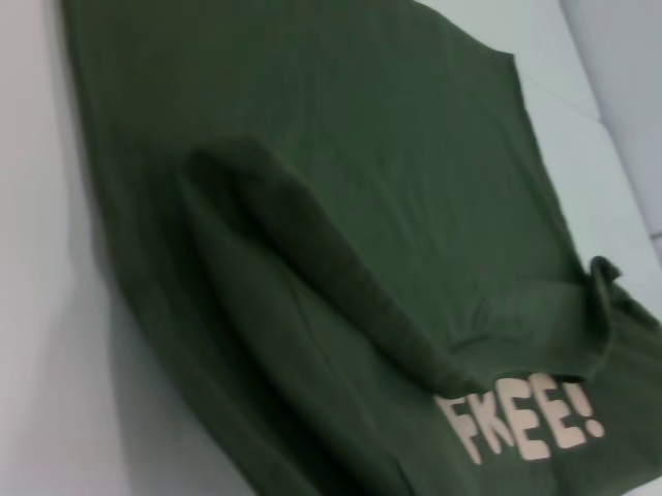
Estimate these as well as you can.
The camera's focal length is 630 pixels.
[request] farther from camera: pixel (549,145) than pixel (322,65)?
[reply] yes
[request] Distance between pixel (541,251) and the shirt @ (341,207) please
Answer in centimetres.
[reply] approximately 25.7 centimeters
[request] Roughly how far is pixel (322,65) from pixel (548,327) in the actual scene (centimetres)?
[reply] approximately 26.0 centimeters
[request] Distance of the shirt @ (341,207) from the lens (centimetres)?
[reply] approximately 35.9 centimeters
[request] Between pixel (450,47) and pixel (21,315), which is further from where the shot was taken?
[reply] pixel (450,47)
